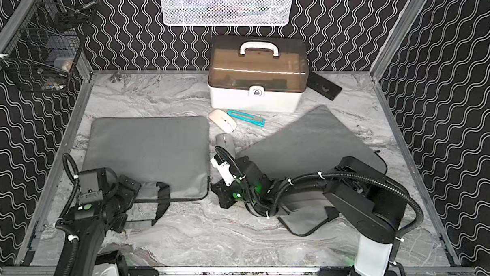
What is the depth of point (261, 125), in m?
1.07
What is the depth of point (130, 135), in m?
1.02
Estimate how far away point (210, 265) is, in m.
0.80
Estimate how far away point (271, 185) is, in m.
0.74
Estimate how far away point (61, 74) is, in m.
0.80
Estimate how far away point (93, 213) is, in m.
0.60
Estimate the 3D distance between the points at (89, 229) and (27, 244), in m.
0.47
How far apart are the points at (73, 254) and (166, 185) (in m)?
0.39
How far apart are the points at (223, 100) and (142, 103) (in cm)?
31.2
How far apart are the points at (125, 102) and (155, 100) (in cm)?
11.0
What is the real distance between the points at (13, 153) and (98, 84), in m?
0.44
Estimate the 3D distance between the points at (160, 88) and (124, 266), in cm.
65.3
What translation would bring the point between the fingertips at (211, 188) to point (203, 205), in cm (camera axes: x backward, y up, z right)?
2.6, -4.4, -2.1
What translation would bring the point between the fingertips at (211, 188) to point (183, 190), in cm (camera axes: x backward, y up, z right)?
3.3, 0.2, -8.0
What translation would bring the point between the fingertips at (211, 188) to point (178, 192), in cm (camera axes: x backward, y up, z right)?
3.0, -0.3, -9.6
